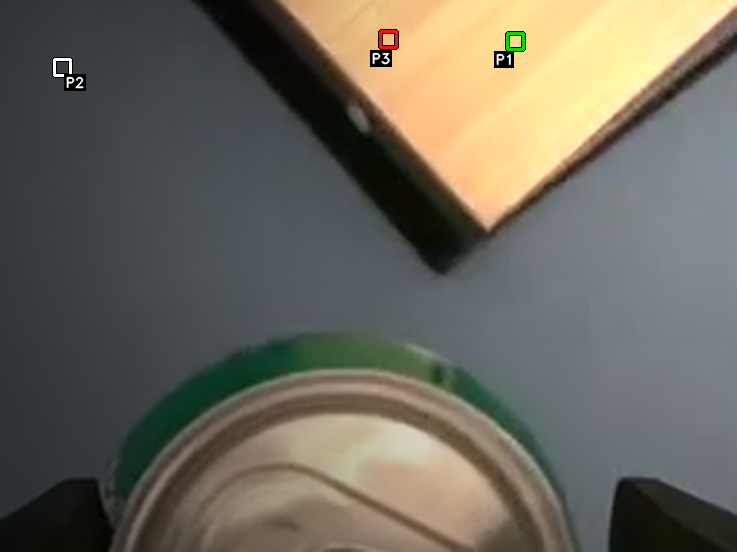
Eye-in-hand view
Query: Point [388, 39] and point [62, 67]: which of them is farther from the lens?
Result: point [62, 67]
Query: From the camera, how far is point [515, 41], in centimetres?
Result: 19 centimetres
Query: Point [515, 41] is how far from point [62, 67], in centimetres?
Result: 10 centimetres
